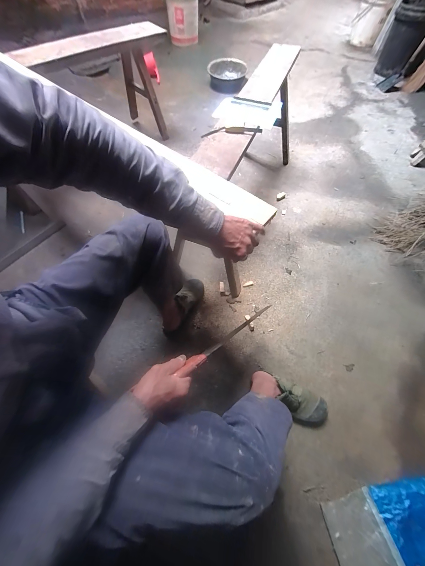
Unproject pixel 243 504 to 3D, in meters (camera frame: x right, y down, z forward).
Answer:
(0.042, 0.303, 0.302)

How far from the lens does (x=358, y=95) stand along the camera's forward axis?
164.8cm

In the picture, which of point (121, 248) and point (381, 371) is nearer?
point (121, 248)

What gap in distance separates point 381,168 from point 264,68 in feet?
2.780

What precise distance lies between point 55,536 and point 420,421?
37.84 inches

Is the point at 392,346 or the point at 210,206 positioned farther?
the point at 392,346

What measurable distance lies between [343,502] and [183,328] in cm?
71.0

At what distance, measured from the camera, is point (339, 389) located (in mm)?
772

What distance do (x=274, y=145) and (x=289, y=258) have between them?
3.036ft

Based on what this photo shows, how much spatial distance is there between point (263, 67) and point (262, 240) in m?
0.828

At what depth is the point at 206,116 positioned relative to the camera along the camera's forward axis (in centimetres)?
164.1

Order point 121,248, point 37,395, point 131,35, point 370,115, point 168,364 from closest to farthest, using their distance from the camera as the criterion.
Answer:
point 37,395 < point 168,364 < point 121,248 < point 131,35 < point 370,115

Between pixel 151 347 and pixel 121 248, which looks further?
pixel 151 347

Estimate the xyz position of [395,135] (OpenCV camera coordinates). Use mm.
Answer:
(1184, -954, 1431)

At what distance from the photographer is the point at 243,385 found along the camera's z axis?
782mm

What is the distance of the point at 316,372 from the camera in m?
0.802

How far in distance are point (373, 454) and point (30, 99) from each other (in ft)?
3.543

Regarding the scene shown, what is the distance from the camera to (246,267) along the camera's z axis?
1019 mm

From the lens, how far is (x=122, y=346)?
2.784 feet

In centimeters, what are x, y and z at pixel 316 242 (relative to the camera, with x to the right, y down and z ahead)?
(50.1, -19.7, 106.6)

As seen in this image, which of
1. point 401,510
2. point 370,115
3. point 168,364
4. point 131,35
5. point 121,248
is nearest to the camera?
point 168,364

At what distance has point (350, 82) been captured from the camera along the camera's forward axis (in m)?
1.776

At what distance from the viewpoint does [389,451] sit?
0.673 metres
